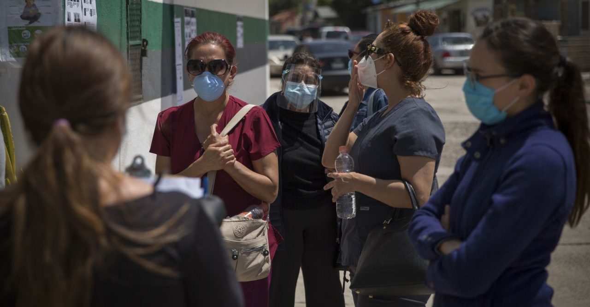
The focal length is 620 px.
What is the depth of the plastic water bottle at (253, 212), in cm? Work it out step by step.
Edge pixels: (239, 214), (264, 213)
True span ~ 13.1 cm
Span in pixels = sqrt((264 - 239)**2 + (214 - 213)**2) = 25 px
Distance = focal length * true span / span in pixels = 620 * 13.1 / 25 = 324.9 cm
